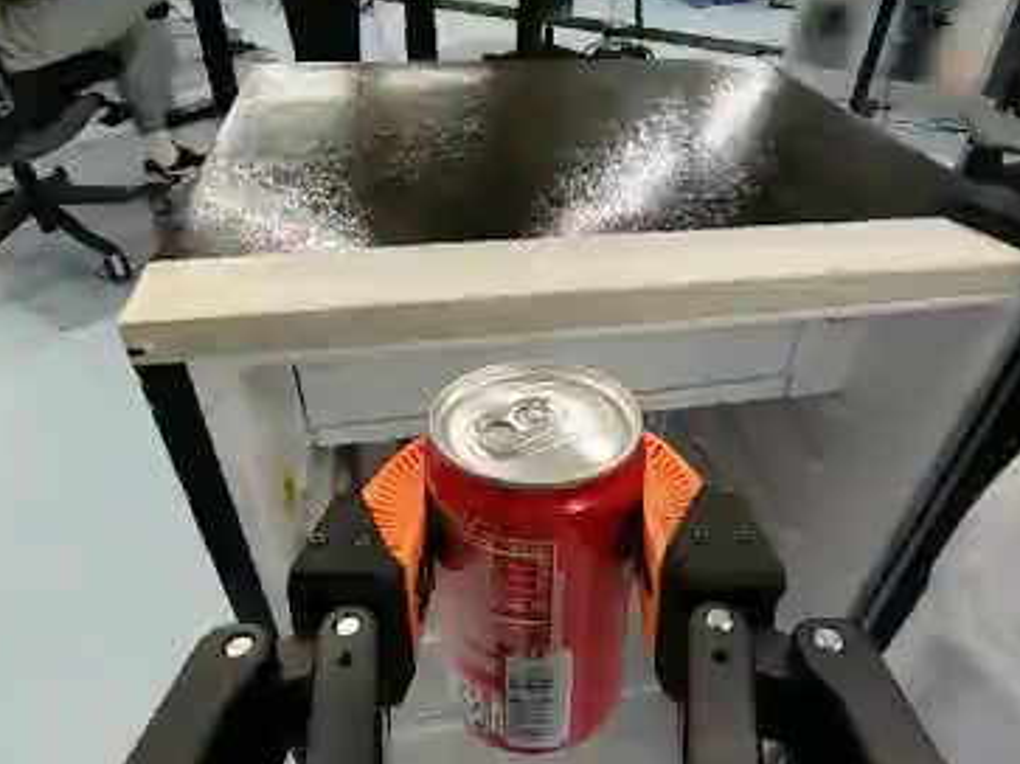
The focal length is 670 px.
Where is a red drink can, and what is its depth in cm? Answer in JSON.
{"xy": [538, 467], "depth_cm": 17.7}
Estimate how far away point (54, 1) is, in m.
1.38
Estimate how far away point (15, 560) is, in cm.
107.7
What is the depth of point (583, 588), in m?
0.19
